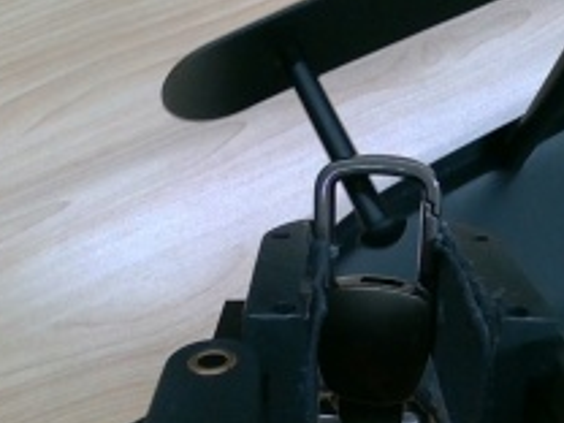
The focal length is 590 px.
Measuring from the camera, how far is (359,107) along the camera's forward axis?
302 millimetres

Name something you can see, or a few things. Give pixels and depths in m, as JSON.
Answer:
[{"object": "small dark key fob", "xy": [375, 343], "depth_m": 0.096}]

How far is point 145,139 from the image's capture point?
0.307 meters

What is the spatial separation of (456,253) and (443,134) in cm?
21.3

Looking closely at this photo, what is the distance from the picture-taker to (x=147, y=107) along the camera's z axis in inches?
12.28

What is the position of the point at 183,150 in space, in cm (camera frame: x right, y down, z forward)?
(-5.0, -3.1, 30.4)

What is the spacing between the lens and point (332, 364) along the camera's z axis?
0.097 metres

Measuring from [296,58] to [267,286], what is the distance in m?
0.048

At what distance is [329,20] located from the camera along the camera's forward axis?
110mm

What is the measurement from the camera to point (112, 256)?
0.292 metres

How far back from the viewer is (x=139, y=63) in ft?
1.048

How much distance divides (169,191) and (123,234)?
3.1 cm

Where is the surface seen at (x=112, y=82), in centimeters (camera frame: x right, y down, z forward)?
(-8.9, -6.8, 31.8)

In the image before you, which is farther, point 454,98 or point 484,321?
point 454,98

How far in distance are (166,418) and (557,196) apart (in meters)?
0.263

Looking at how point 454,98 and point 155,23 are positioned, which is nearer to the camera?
point 454,98

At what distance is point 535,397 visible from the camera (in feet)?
0.242

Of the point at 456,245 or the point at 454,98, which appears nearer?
the point at 456,245
